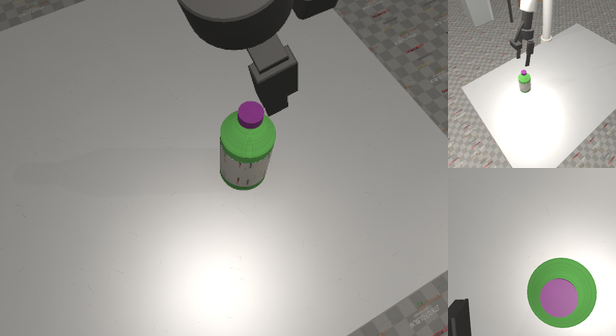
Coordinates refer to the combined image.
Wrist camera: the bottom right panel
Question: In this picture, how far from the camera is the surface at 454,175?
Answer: 14.6 inches

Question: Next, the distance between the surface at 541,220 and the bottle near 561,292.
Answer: 7.4 inches

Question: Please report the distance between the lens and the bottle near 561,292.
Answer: 6.7 inches

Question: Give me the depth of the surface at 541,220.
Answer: 13.3 inches

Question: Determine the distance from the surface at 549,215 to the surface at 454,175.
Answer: 7.1 inches

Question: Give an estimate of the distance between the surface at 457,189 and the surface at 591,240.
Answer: 9.4 inches

